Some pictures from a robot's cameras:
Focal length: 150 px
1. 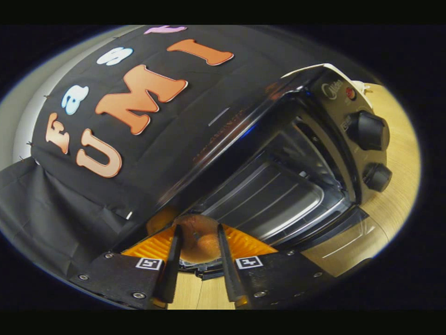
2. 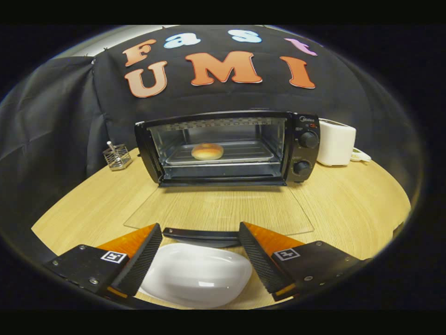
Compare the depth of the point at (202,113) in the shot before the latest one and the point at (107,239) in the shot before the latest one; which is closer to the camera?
The point at (202,113) in the shot before the latest one
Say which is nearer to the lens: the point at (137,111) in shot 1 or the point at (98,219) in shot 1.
The point at (137,111) in shot 1
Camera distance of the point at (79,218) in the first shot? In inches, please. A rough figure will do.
Approx. 22 inches
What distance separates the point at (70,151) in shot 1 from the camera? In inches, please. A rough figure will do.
Approx. 20 inches
